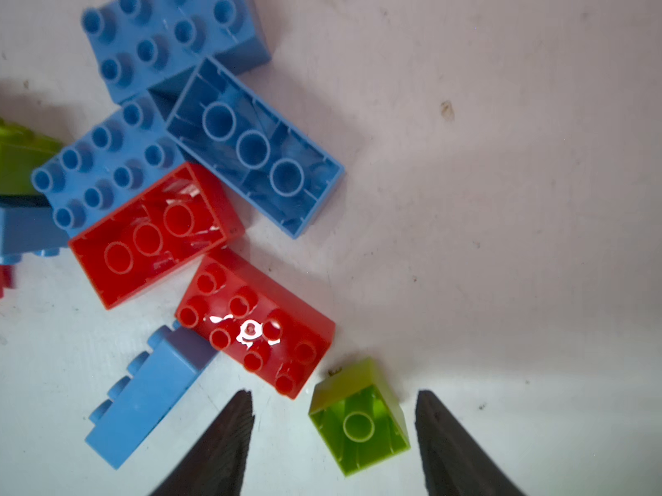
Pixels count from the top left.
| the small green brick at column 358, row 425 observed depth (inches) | 5 |
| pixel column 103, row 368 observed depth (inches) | 6 |
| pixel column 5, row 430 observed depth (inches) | 7 |
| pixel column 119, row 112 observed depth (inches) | 4 |
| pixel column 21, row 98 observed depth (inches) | 5 |
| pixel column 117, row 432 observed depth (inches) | 5 |
